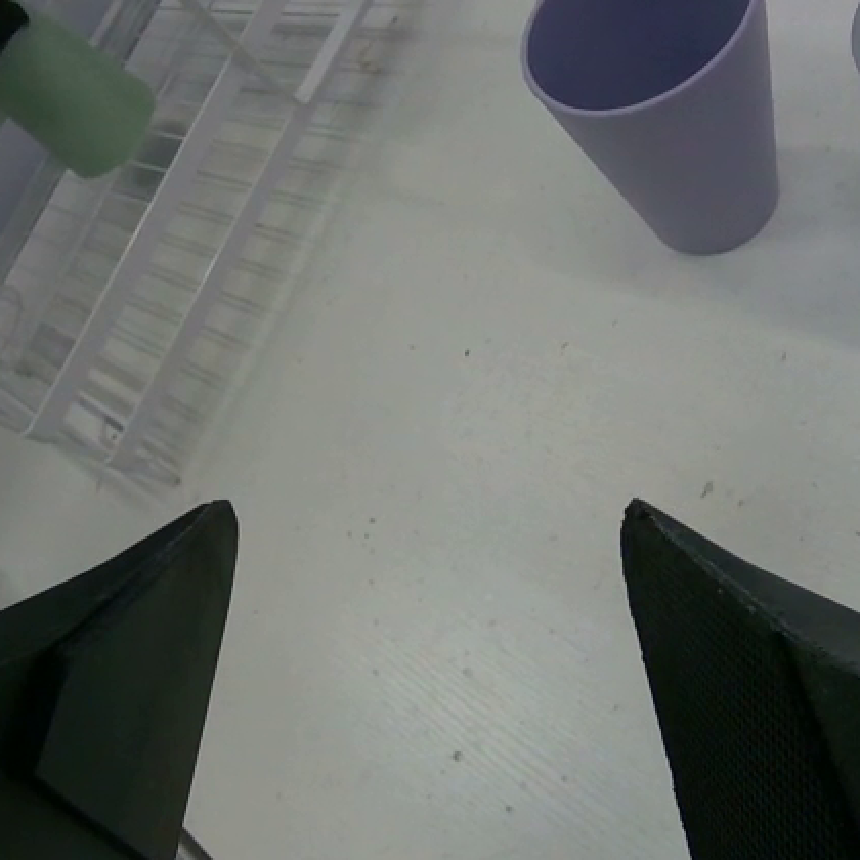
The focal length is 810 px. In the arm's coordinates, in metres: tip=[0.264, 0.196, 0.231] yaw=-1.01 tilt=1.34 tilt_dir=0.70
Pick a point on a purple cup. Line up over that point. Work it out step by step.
Purple cup: at (646, 52)
Where the gripper would land: (709, 637)
Error right in the picture ≈ 0.026 m (measured parallel to the ground, though from here the point appears left of the landing spot)
Error up in the picture ≈ 0.229 m
Picture right, in the arm's axes = (cos(yaw), sin(yaw)) = (cos(-1.01), sin(-1.01)) = (0.532, -0.847)
Picture up, in the arm's axes = (-sin(yaw), cos(yaw)) = (0.847, 0.532)
Move = error right * picture right + error up * picture up = 0.026 * (0.532, -0.847) + 0.229 * (0.847, 0.532) = (0.208, 0.100) m
Target = tip + move = (0.264, 0.196) + (0.208, 0.100) = (0.472, 0.296) m
Distance to move = sqrt(0.208^2 + 0.100^2) = 0.231 m
Lined up to begin with (within 0.02 m)? 0.231 >= 0.02, so no
